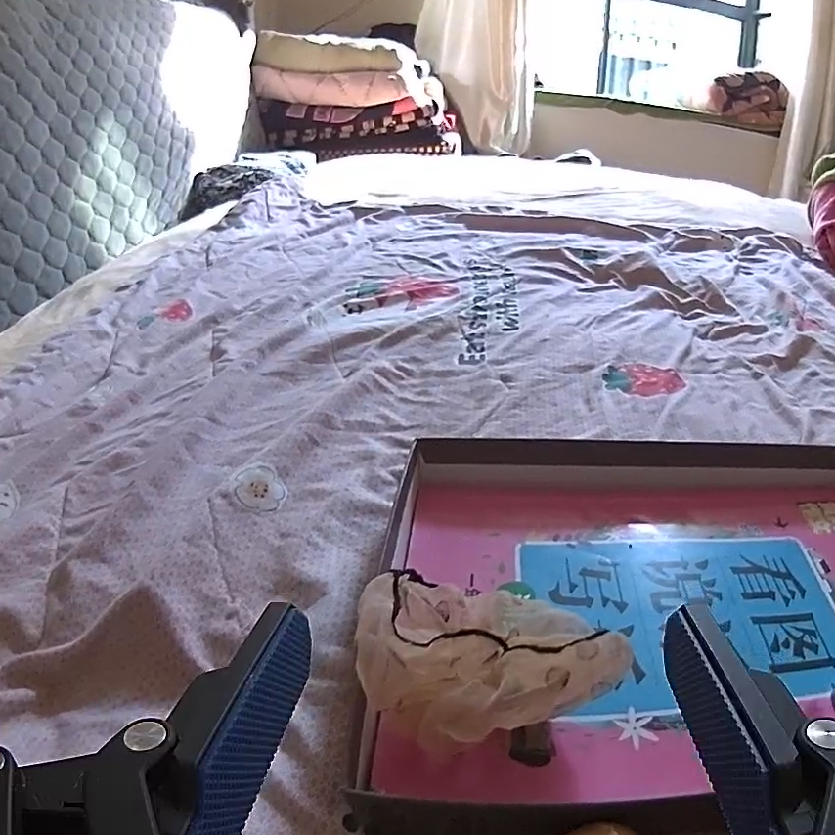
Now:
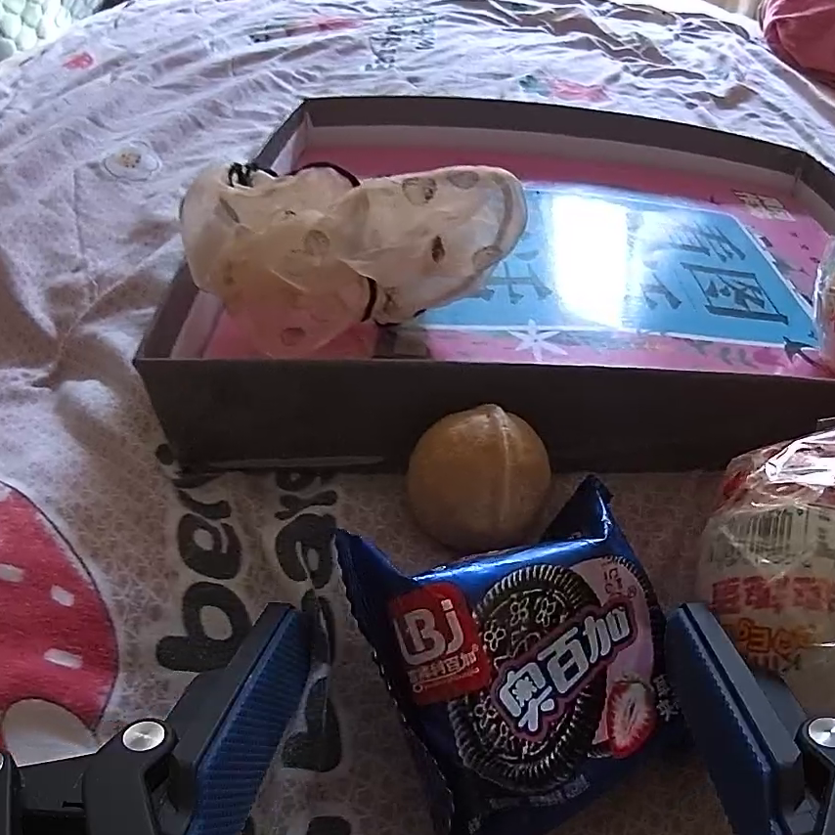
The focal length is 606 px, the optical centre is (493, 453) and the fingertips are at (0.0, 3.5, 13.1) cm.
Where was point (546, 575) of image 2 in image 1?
out of view
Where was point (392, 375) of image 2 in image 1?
[535, 809]
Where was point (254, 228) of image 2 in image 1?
[420, 670]
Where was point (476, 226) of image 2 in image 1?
[594, 664]
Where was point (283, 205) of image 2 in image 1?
[442, 654]
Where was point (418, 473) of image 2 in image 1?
out of view
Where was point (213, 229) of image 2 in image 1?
[385, 664]
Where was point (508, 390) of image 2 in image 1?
[619, 809]
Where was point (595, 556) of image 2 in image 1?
out of view
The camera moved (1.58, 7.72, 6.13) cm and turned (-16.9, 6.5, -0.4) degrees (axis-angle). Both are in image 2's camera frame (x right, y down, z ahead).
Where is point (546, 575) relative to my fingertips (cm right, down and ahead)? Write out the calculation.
In image 1: out of view, so can't triangulate
Depth ~ 10.6 cm
Right of the camera = (x - centre x) * depth / focal length = (546 - 493) * 10.6 / 606 = 0.9 cm
Down from the camera = (y - centre y) * depth / focal length = (575 - 453) * 10.6 / 606 = 2.1 cm
Offset = (right, down, depth) - fingertips = (0.9, 2.1, 10.6) - (0.0, 3.5, 13.1) = (0.9, -1.4, -2.5) cm
Between the fingers? no
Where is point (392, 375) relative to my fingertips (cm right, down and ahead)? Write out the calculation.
In image 1: (535, 809)
Lens distortion: too large to triangulate
Depth ~ 13.3 cm
Right of the camera = (x - centre x) * depth / focal length = (392 - 493) * 13.3 / 606 = -2.2 cm
Down from the camera = (y - centre y) * depth / focal length = (375 - 453) * 13.3 / 606 = -1.7 cm
Offset = (right, down, depth) - fingertips = (-2.2, -1.7, 13.3) - (0.0, 3.5, 13.1) = (-2.2, -5.2, 0.2) cm
Between the fingers? no
